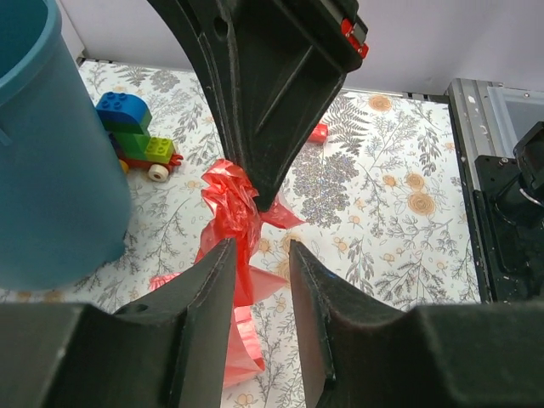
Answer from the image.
[request] how far away is the spot at pixel (441, 203) from the camera in this shot
[reply] 488 mm
[request] When you look at this photo, can you tell me which of the two, the spot at pixel (344, 210) or the spot at pixel (109, 53), is positioned farther away from the camera that took it?
[reply] The spot at pixel (109, 53)
[request] Does the spot at pixel (107, 163) fall at a range of less than 200 mm from the camera? True or false?
[reply] False
[request] Please report the distance between the lens and the spot at pixel (172, 212).
[reply] 475 mm
[request] What distance is there between the spot at pixel (441, 203) and the spot at pixel (109, 53)?
[reply] 694 mm
